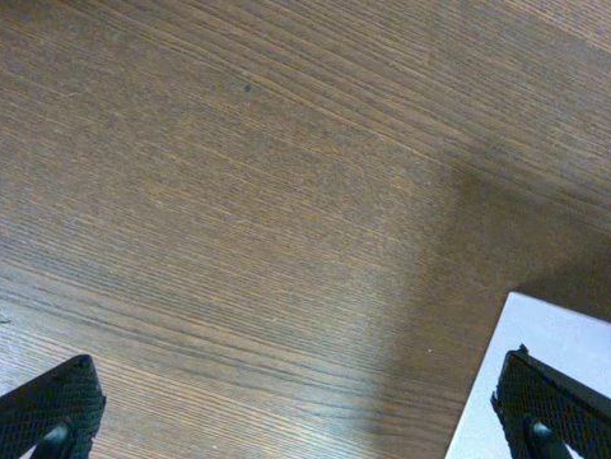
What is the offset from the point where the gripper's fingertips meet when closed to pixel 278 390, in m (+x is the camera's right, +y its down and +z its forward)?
(-0.015, 0.062, 0.151)

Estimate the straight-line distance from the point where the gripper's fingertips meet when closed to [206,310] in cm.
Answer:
15.5

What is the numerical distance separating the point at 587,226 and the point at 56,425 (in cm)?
29.6

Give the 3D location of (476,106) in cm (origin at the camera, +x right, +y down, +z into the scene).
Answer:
(10.4, -7.5, 25.1)

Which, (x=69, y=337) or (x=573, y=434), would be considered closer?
(x=573, y=434)

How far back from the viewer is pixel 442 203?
25.1cm

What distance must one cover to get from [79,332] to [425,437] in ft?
0.71

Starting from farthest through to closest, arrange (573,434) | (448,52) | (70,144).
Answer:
(448,52) > (70,144) > (573,434)

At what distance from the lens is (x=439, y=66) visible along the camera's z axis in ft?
0.81

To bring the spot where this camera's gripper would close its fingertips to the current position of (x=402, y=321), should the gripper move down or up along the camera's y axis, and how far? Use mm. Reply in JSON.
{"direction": "down", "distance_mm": 22}

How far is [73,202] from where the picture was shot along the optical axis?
0.23 meters

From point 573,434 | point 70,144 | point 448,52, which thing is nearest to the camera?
point 573,434

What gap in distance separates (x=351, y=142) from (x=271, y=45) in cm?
7.2

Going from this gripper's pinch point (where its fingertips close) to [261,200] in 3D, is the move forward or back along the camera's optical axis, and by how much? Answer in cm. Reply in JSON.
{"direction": "forward", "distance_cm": 14.4}

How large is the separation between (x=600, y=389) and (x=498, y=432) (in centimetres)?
6.7

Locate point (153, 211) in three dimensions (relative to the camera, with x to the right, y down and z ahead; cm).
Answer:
(-8.6, -1.1, 23.3)

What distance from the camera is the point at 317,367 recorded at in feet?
0.81

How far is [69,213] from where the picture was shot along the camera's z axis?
228 millimetres

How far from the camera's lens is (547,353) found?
0.696ft

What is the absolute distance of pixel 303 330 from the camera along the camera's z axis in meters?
0.25

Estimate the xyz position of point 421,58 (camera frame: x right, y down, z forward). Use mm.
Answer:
(69, -102, 246)

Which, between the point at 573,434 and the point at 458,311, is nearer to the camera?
the point at 573,434

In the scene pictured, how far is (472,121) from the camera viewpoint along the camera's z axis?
251 mm

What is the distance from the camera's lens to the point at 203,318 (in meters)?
0.24

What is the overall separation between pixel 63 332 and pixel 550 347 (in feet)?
0.87

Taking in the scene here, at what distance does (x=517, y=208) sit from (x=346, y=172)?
0.11m

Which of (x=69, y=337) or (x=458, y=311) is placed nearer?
(x=69, y=337)
